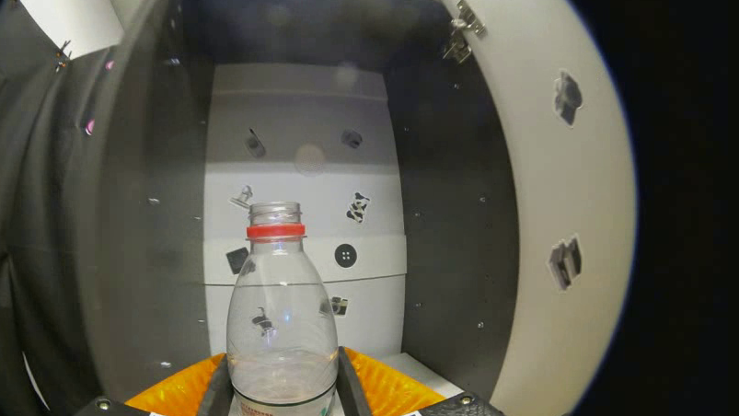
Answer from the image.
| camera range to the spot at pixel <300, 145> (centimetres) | 48.6 |
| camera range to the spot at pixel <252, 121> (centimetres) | 45.5 |
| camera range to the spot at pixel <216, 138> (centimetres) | 42.7 |
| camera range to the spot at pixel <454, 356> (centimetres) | 34.4 |
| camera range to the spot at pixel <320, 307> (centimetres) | 12.4 |
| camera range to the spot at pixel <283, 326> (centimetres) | 11.1 |
